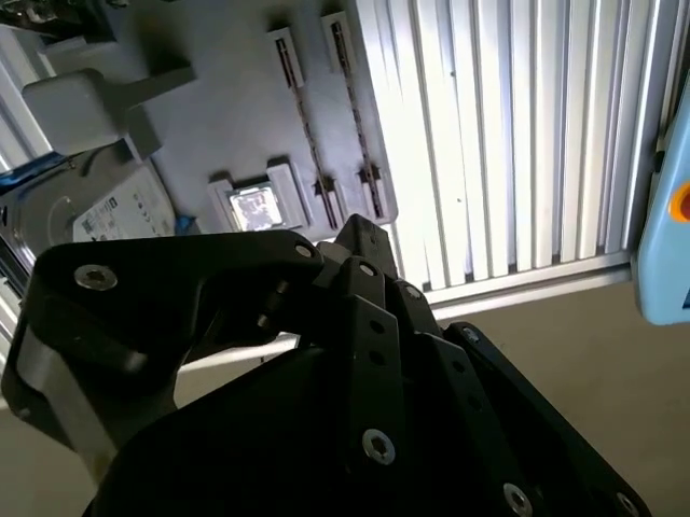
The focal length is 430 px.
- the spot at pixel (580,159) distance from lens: 0.34 meters
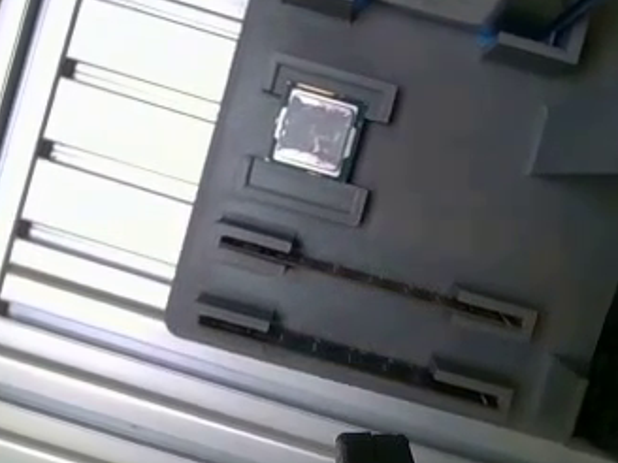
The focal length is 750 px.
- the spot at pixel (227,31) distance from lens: 0.34 meters
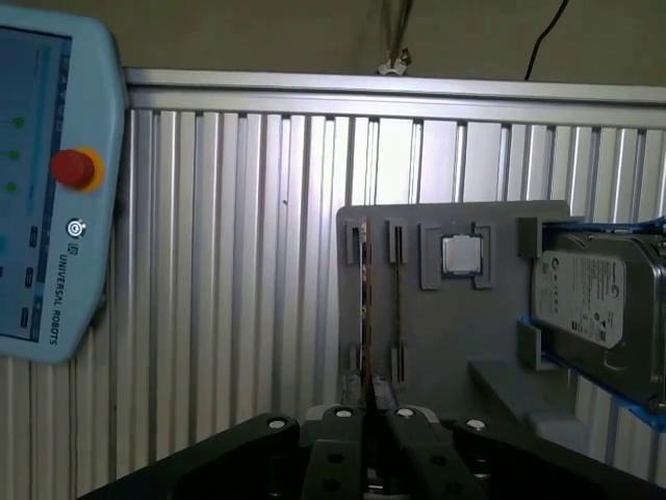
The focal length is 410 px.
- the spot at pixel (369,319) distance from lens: 0.36 meters
